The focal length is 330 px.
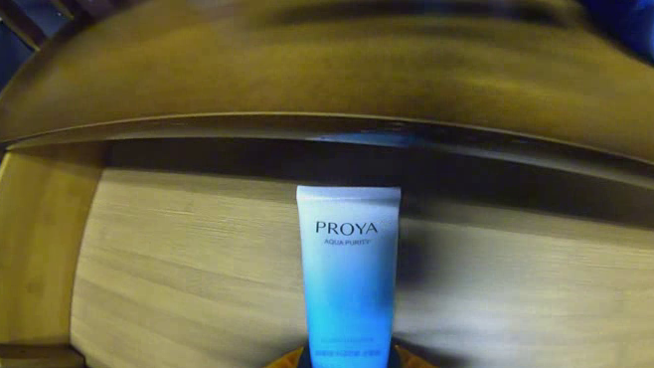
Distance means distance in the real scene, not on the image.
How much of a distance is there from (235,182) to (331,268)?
12.4 cm

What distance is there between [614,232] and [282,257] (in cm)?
21.0

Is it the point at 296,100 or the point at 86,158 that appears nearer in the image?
the point at 296,100

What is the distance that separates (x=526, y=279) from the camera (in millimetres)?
147

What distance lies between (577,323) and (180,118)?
0.217 m

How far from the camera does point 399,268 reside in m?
0.166

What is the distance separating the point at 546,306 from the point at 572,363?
4.8 centimetres

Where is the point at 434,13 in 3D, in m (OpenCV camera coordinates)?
(0.029, -0.059, 0.079)

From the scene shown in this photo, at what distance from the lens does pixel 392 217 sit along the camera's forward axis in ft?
0.347

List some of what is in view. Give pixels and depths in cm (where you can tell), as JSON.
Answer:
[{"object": "tube", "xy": [349, 293], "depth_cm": 10.7}, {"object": "open drawer", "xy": [36, 256]}, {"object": "desk", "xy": [186, 56], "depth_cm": 9.4}]

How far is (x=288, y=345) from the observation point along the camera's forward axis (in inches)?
6.42

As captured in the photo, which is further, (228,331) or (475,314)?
(228,331)

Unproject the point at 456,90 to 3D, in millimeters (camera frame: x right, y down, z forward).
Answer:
(27, -24, 63)

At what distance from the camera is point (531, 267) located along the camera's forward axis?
149mm

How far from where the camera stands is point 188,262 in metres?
0.197

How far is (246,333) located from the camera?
0.559 feet

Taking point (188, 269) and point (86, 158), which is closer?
point (188, 269)

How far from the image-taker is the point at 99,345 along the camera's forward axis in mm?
190
